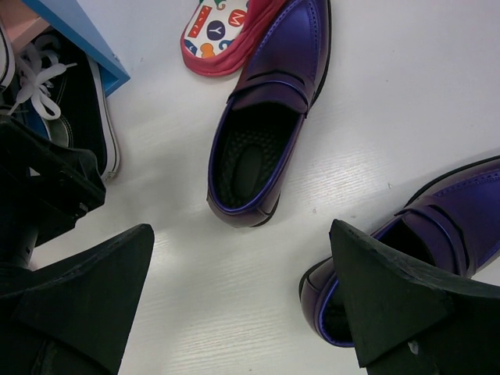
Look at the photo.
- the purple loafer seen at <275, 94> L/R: Right.
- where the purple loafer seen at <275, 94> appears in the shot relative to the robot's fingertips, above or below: Above.
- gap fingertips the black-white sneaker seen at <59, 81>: 35 centimetres.
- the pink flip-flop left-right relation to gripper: Left.
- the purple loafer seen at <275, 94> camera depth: 29 centimetres.
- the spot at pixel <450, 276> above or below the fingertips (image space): Below.
